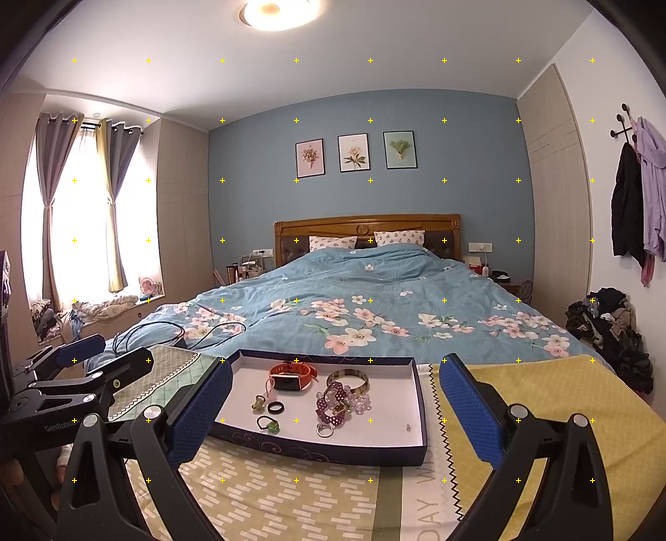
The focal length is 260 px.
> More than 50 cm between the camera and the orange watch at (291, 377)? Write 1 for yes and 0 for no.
0
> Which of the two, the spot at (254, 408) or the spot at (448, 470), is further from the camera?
the spot at (254, 408)
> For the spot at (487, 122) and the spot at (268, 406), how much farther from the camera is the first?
152.4 cm
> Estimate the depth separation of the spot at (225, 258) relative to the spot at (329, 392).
254.6 cm
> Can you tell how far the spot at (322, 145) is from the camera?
231.4 cm
